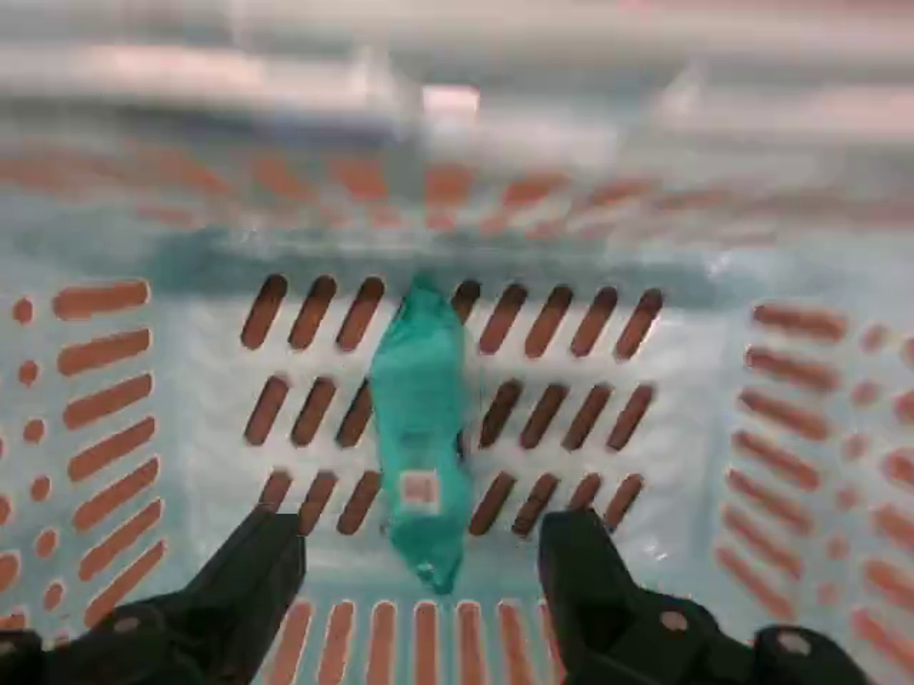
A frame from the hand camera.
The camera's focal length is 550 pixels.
To grasp the teal chip packet, the gripper must open about 0.033 m.
The segment joining the basket at (677,278) and the teal chip packet at (417,364) has a length of 0.134 m.
The longest visible dimension of the teal chip packet is 0.129 m.
From the lens, the basket is about 0.262 m away.
